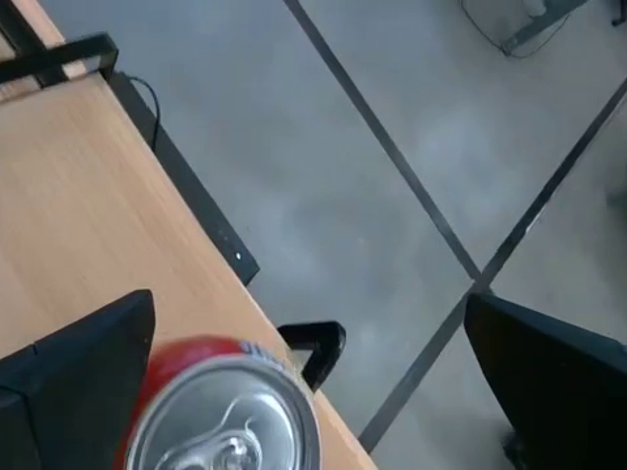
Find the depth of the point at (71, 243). about 0.20 m
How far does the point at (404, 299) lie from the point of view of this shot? about 1.66 m
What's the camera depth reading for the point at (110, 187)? about 0.22 m
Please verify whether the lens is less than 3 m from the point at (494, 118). yes
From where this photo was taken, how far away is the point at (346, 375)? about 1.44 m
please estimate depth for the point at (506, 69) about 2.50 m
